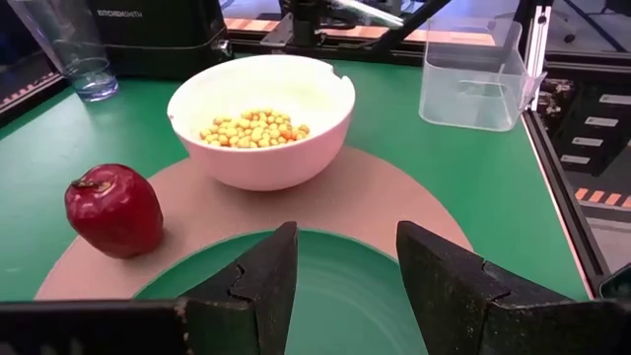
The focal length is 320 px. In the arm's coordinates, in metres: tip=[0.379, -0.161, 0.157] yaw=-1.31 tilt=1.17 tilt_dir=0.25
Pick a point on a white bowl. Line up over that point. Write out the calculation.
White bowl: pixel (292, 84)
Where the gripper would land: below the image
Error right in the image ≈ -0.042 m
Error up in the image ≈ 0.302 m
Image right, in the arm's axes = (cos(yaw), sin(yaw)) = (cos(-1.31), sin(-1.31)) = (0.258, -0.966)
Image up, in the arm's axes = (-sin(yaw), cos(yaw)) = (0.966, 0.258)
Move = error right × image right + error up × image up = -0.042 × (0.258, -0.966) + 0.302 × (0.966, 0.258) = (0.281, 0.118) m
Goal = tip + move = (0.379, -0.161) + (0.281, 0.118) = (0.660, -0.043) m
Length of the move = √(0.281² + 0.118²) = 0.305 m
Lined up already (within 0.02 m)? 0.305 ≥ 0.02, so no
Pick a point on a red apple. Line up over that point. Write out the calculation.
Red apple: pixel (112, 206)
Where the gripper would land: below the image
Error right in the image ≈ -0.168 m
Error up in the image ≈ 0.099 m
Image right, in the arm's axes = (cos(yaw), sin(yaw)) = (cos(-1.31), sin(-1.31)) = (0.258, -0.966)
Image up, in the arm's axes = (-sin(yaw), cos(yaw)) = (0.966, 0.258)
Move = error right × image right + error up × image up = -0.168 × (0.258, -0.966) + 0.099 × (0.966, 0.258) = (0.052, 0.188) m
Goal = tip + move = (0.379, -0.161) + (0.052, 0.188) = (0.431, 0.027) m
Length of the move = √(0.052² + 0.188²) = 0.195 m
Lined up already (within 0.02 m)? 0.195 ≥ 0.02, so no
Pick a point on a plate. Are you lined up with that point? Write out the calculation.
Plate: pixel (351, 316)
Where the gripper would land: below the image
Error right in the image ≈ 0.014 m
Error up in the image ≈ 0.038 m
Image right, in the arm's axes = (cos(yaw), sin(yaw)) = (cos(-1.31), sin(-1.31)) = (0.258, -0.966)
Image up, in the arm's axes = (-sin(yaw), cos(yaw)) = (0.966, 0.258)
Move = error right × image right + error up × image up = 0.014 × (0.258, -0.966) + 0.038 × (0.966, 0.258) = (0.040, -0.004) m
Goal = tip + move = (0.379, -0.161) + (0.040, -0.004) = (0.419, -0.165) m
Length of the move = √(0.040² + (-0.004)²) = 0.040 m
Lined up (within 0.02 m)? 0.040 ≥ 0.02, so no
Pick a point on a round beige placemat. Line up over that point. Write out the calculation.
Round beige placemat: pixel (353, 201)
Where the gripper would land: below the image
Error right in the image ≈ 0.028 m
Error up in the image ≈ 0.166 m
Image right, in the arm's axes = (cos(yaw), sin(yaw)) = (cos(-1.31), sin(-1.31)) = (0.258, -0.966)
Image up, in the arm's axes = (-sin(yaw), cos(yaw)) = (0.966, 0.258)
Move = error right × image right + error up × image up = 0.028 × (0.258, -0.966) + 0.166 × (0.966, 0.258) = (0.168, 0.016) m
Goal = tip + move = (0.379, -0.161) + (0.168, 0.016) = (0.547, -0.145) m
Length of the move = √(0.168² + 0.016²) = 0.169 m
Lined up already (within 0.02 m)? 0.169 ≥ 0.02, so no
